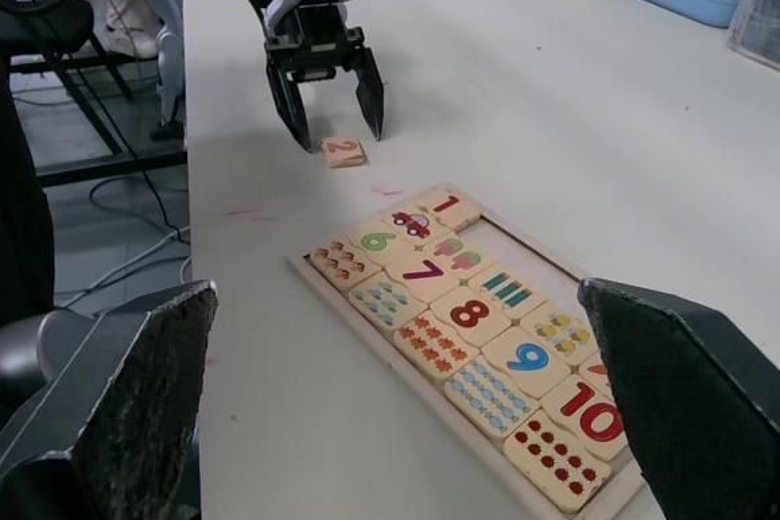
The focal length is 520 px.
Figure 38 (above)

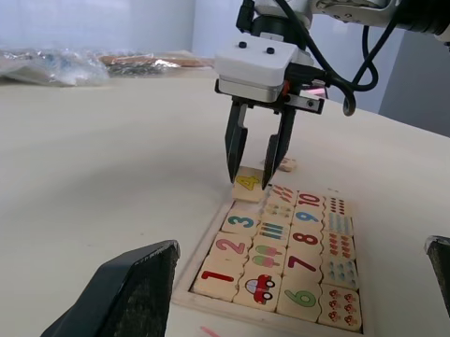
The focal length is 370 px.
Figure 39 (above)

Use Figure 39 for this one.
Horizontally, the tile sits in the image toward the right.
